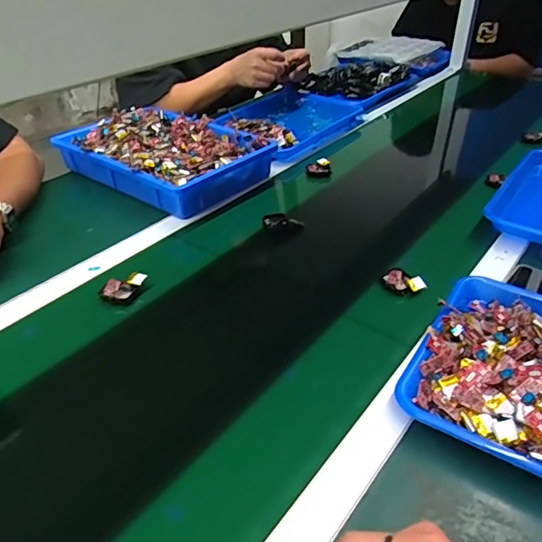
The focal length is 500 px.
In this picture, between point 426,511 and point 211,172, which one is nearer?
point 426,511

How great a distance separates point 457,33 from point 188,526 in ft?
5.001

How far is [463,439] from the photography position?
0.433m

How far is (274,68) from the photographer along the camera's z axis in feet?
3.638

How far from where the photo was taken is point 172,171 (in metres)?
0.817

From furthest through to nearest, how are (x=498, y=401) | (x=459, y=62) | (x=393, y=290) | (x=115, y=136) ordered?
(x=459, y=62) → (x=115, y=136) → (x=393, y=290) → (x=498, y=401)

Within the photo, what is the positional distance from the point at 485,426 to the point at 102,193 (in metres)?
0.708

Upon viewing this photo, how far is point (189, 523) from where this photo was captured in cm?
41.0

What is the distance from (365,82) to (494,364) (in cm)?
97.5

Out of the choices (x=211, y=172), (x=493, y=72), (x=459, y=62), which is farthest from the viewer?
(x=493, y=72)

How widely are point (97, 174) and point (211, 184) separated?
0.233 m

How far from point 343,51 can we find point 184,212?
1.022m

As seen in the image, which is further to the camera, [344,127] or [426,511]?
[344,127]

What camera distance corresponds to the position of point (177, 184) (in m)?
0.780

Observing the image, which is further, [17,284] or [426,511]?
[17,284]

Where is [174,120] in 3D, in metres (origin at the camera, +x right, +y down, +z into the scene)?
(-0.195, -0.304, 1.006)

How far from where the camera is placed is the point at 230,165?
2.758 feet

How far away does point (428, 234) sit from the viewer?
829 mm

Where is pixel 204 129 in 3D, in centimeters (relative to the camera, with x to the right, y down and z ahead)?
(-12.9, -27.4, 97.0)

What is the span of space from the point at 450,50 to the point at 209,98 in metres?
0.806

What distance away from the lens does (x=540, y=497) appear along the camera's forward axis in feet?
1.324

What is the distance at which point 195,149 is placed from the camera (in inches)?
35.39

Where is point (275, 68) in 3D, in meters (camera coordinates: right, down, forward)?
(0.010, -0.450, 1.111)
